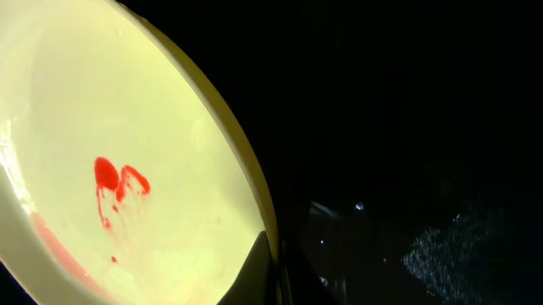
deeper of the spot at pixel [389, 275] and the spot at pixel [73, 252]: The spot at pixel [73, 252].
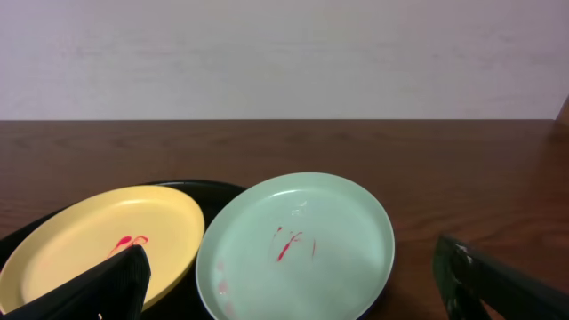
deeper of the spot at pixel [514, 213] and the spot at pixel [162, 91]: The spot at pixel [162, 91].
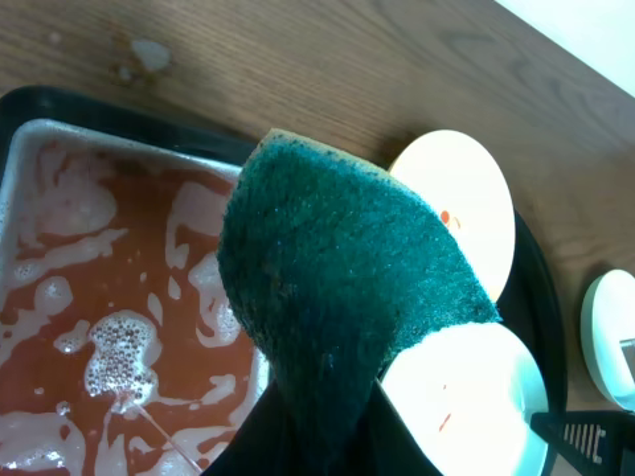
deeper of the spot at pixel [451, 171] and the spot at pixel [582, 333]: The spot at pixel [582, 333].
